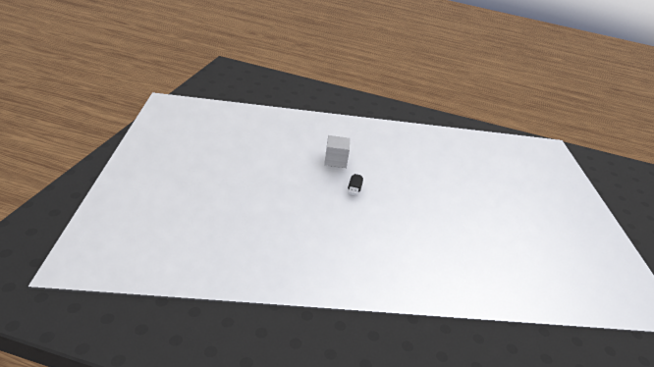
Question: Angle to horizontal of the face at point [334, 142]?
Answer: 1°

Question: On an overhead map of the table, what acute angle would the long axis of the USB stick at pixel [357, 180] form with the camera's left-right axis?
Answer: 78°

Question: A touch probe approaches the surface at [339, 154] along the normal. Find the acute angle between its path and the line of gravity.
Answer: 90°

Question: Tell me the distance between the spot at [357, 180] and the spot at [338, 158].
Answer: 5 cm

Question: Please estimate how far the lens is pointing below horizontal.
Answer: 37°

